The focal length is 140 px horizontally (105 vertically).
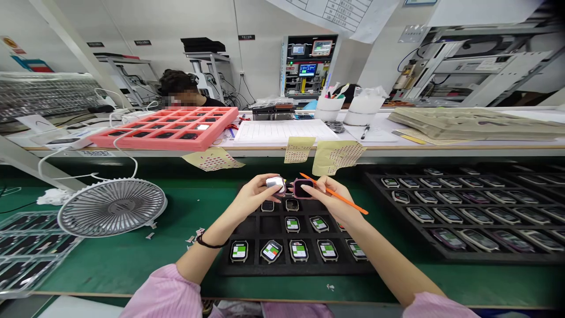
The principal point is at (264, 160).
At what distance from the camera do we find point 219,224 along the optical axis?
0.774 ft

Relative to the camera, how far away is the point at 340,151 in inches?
14.98

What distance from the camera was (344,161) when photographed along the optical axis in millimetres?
420

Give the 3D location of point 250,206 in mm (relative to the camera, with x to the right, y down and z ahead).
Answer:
(-25, 107, 247)

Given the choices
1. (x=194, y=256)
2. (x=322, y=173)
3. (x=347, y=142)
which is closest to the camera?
(x=194, y=256)

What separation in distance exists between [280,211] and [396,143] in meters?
0.406

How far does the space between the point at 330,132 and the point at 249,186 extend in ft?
1.096

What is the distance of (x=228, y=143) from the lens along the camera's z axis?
38.8cm

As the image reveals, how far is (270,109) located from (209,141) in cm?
28.6

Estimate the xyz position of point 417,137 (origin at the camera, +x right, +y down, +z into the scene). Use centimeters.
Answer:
(44.6, -8.9, 41.0)

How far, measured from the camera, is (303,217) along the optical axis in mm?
398

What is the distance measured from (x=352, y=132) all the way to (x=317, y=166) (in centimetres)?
17.8

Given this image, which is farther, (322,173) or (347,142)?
(322,173)

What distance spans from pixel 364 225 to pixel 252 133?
15.15 inches

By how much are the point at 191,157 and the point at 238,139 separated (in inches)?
6.32

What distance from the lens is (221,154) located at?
1.330 ft

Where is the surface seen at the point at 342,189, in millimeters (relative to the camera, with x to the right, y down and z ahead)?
(139, 71, 252)

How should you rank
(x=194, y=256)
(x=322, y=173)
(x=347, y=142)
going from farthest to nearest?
1. (x=322, y=173)
2. (x=347, y=142)
3. (x=194, y=256)

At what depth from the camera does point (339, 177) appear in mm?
568

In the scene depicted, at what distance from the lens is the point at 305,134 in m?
0.424

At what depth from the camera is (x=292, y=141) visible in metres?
0.350

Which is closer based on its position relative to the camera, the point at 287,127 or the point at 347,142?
the point at 347,142
